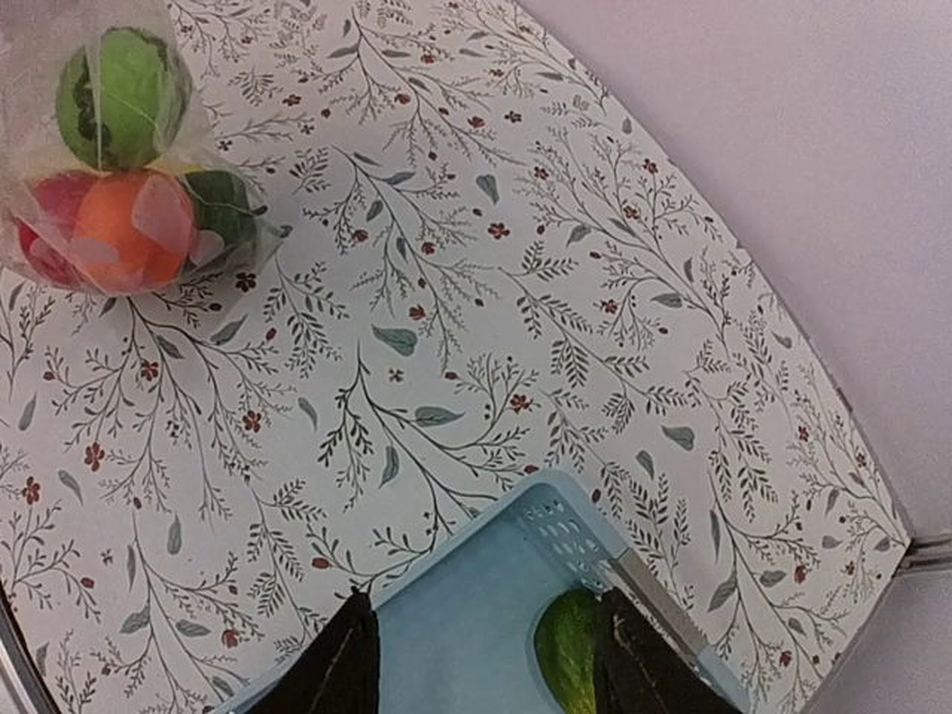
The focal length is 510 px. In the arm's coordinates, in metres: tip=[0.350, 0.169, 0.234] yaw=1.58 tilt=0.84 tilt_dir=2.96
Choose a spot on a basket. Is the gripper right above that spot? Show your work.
Basket: pixel (461, 616)
Spot straight below the gripper: (408, 568)
Gap right in the picture ≈ 0.033 m
Gap up in the picture ≈ -0.031 m
Picture right, in the arm's axes = (cos(yaw), sin(yaw)) = (cos(1.58), sin(1.58)) = (-0.009, 1.000)
Picture up, in the arm's axes = (-sin(yaw), cos(yaw)) = (-1.000, -0.009)
Move = gap right * picture right + gap up * picture up = 0.033 * (-0.009, 1.000) + (-0.031) * (-1.000, -0.009) = (0.031, 0.033) m
Target = tip + move = (0.350, 0.169) + (0.031, 0.033) = (0.381, 0.202) m
Length of the move = sqrt(0.031^2 + 0.033^2) = 0.045 m
Lined up (within 0.02 m)? 0.045 >= 0.02, so no
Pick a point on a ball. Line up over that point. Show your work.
Ball: pixel (121, 118)
Spot straight below the gripper: (408, 568)
Gap right in the picture ≈ -0.166 m
Gap up in the picture ≈ 0.195 m
Picture right, in the arm's axes = (cos(yaw), sin(yaw)) = (cos(1.58), sin(1.58)) = (-0.009, 1.000)
Picture up, in the arm's axes = (-sin(yaw), cos(yaw)) = (-1.000, -0.009)
Move = gap right * picture right + gap up * picture up = -0.166 * (-0.009, 1.000) + 0.195 * (-1.000, -0.009) = (-0.194, -0.168) m
Target = tip + move = (0.350, 0.169) + (-0.194, -0.168) = (0.156, 0.001) m
Length of the move = sqrt((-0.194)^2 + (-0.168)^2) = 0.257 m
Already lined up (within 0.02 m)? 0.257 >= 0.02, so no
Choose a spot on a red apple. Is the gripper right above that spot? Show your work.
Red apple: pixel (61, 192)
Spot straight below the gripper: (408, 568)
Gap right in the picture ≈ -0.202 m
Gap up in the picture ≈ 0.166 m
Picture right, in the arm's axes = (cos(yaw), sin(yaw)) = (cos(1.58), sin(1.58)) = (-0.009, 1.000)
Picture up, in the arm's axes = (-sin(yaw), cos(yaw)) = (-1.000, -0.009)
Move = gap right * picture right + gap up * picture up = -0.202 * (-0.009, 1.000) + 0.166 * (-1.000, -0.009) = (-0.164, -0.203) m
Target = tip + move = (0.350, 0.169) + (-0.164, -0.203) = (0.186, -0.034) m
Length of the move = sqrt((-0.164)^2 + (-0.203)^2) = 0.261 m
Lined up (within 0.02 m)? 0.261 >= 0.02, so no
